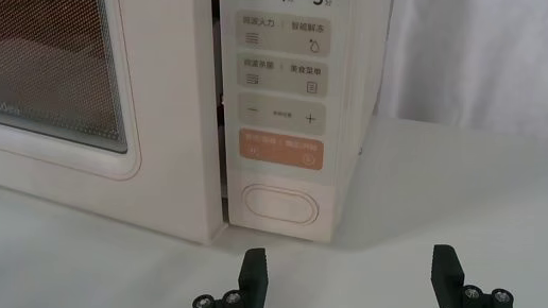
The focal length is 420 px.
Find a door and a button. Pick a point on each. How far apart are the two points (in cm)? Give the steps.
Door: at (160, 23), depth ≈ 24.6 cm
Button: at (280, 205), depth ≈ 30.5 cm
Offset across the image ≈ 13.5 cm
Depth offset = 30.5 − 24.6 = 5.9 cm
Distance = √(offset across the image² + depth offset²) = √(13.5² + 5.9²) = 14.7 cm
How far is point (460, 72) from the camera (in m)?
0.589
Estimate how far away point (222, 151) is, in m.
0.301
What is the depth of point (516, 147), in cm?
50.1
